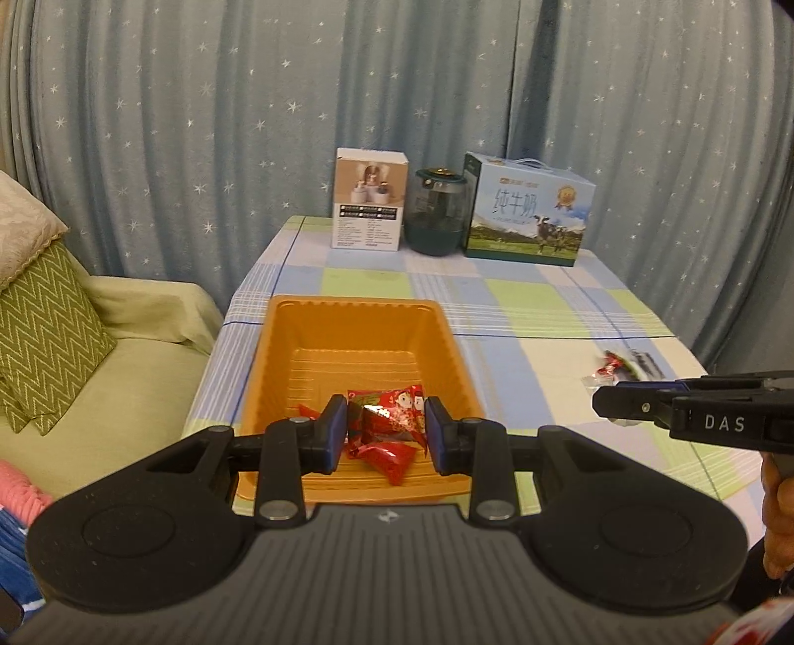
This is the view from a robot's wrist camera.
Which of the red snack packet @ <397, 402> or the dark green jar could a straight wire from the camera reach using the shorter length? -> the red snack packet
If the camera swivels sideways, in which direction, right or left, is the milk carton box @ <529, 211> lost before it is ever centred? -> left
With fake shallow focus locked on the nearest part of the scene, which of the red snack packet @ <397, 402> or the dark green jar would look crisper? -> the red snack packet
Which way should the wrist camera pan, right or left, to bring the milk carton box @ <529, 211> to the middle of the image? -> right
